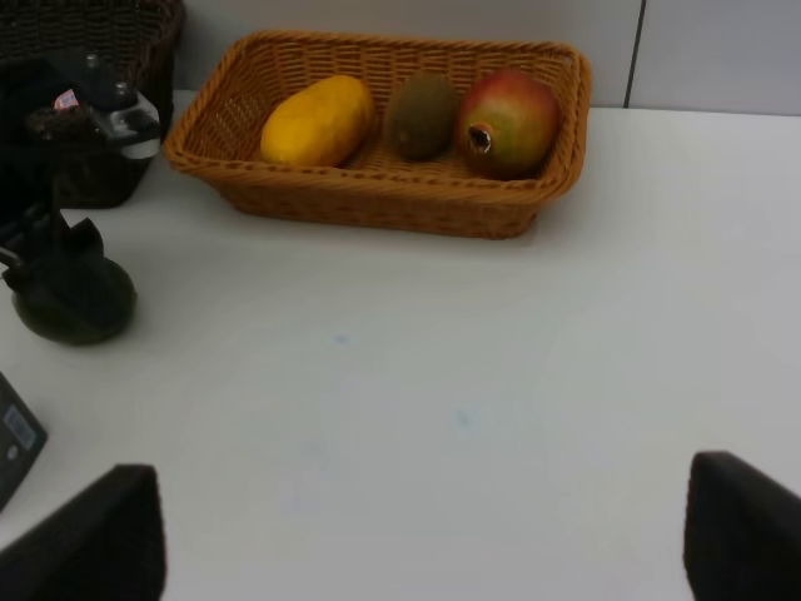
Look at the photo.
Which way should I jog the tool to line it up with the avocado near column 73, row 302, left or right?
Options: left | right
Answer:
left
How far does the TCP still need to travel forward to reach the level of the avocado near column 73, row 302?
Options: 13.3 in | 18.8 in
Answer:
13.3 in
